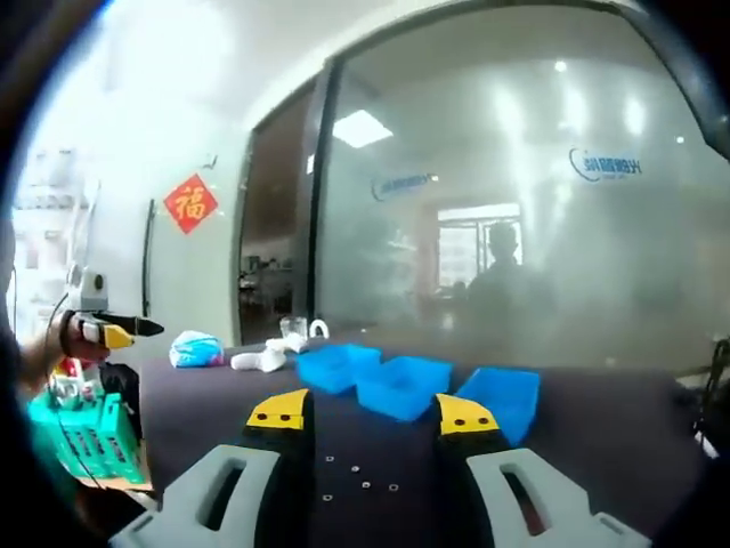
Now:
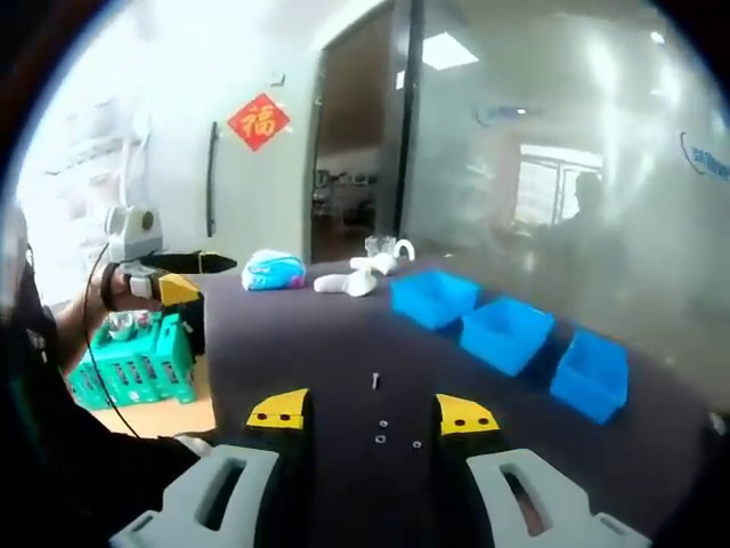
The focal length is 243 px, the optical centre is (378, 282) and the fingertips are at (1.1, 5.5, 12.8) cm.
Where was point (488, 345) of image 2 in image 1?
[386, 399]
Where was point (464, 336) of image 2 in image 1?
[360, 395]
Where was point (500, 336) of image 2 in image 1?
[398, 389]
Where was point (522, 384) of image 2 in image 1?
[424, 427]
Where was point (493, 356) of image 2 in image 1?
[391, 408]
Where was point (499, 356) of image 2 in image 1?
[397, 407]
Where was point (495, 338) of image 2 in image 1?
[393, 392]
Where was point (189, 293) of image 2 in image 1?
[127, 342]
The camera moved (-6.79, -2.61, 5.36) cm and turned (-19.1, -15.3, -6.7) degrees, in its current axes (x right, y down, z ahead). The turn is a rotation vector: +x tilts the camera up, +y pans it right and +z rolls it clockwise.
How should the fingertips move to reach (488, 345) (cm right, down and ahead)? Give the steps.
In image 1: (386, 399)
Lens distortion: too large to triangulate
Estimated depth ≈ 31.4 cm
Right of the camera ≈ 15.8 cm
Down from the camera ≈ 9.0 cm
From the fingertips = (right, down, depth) - fingertips = (15.8, 9.0, 31.4) - (1.1, 5.5, 12.8) = (14.7, 3.5, 18.6) cm
Between the fingers? no
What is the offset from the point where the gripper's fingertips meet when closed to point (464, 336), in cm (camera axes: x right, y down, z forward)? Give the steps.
In image 1: (360, 395)
Lens distortion: too large to triangulate
Estimated depth ≈ 35.1 cm
Right of the camera ≈ 13.3 cm
Down from the camera ≈ 8.3 cm
From the fingertips = (right, down, depth) - fingertips = (13.3, 8.3, 35.1) - (1.1, 5.5, 12.8) = (12.2, 2.8, 22.3) cm
Between the fingers? no
